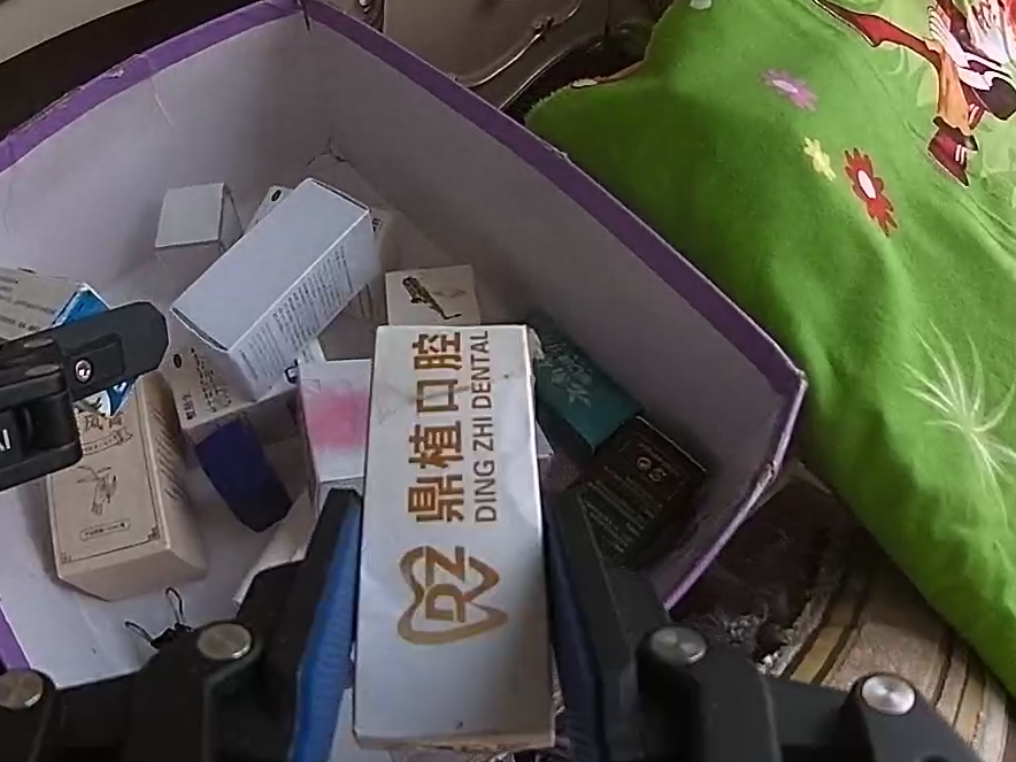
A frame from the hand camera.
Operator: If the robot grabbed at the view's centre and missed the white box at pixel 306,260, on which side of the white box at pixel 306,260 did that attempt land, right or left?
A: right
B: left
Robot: A
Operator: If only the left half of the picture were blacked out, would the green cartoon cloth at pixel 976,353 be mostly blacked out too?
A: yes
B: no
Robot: B
